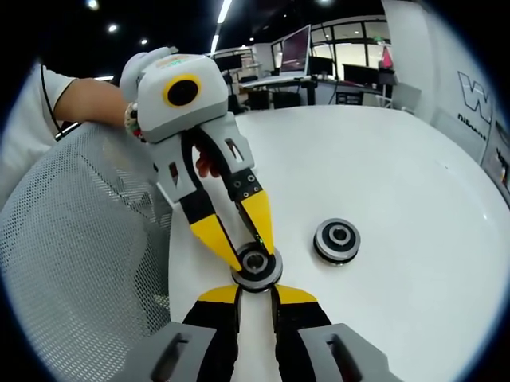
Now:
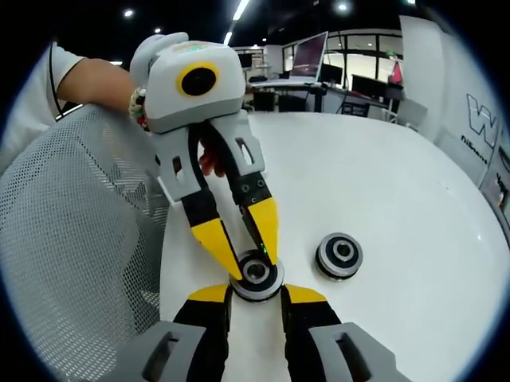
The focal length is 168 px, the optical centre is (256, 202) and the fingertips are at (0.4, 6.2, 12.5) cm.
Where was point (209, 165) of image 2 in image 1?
[206, 167]
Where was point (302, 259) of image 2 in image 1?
[300, 245]
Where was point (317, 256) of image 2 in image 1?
[315, 242]
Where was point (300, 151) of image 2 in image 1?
[293, 145]
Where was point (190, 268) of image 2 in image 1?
[195, 265]
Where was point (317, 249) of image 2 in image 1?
[314, 235]
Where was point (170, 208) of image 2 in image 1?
[173, 211]
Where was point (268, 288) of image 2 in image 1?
[268, 276]
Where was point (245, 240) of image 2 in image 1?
[244, 234]
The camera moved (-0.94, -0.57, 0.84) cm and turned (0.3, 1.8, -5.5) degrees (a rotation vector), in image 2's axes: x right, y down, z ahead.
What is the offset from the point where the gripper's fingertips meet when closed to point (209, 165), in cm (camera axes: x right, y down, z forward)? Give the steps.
In image 1: (206, 167)
Lens distortion: small
Without the rotation = (206, 167) rotated by (-0.3, -1.8, 5.5) degrees = (204, 163)
Disparity in x = 204 - 209 = -5 px, too small to triangulate
Depth by eye ≈ 16.8 cm
Right of the camera ≈ -4.9 cm
Down from the camera ≈ -3.9 cm
From the fingertips = (right, down, depth) - fingertips = (-4.9, -3.9, 16.8) - (0.4, 6.2, 12.5) = (-5.3, -10.1, 4.3) cm
Between the fingers? no
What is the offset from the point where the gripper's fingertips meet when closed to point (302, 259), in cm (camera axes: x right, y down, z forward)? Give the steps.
In image 1: (300, 245)
Lens distortion: too large to triangulate
Depth by eye ≈ 14.3 cm
Right of the camera ≈ 4.1 cm
Down from the camera ≈ 5.1 cm
From the fingertips = (right, down, depth) - fingertips = (4.1, 5.1, 14.3) - (0.4, 6.2, 12.5) = (3.7, -1.1, 1.8) cm
Between the fingers? no
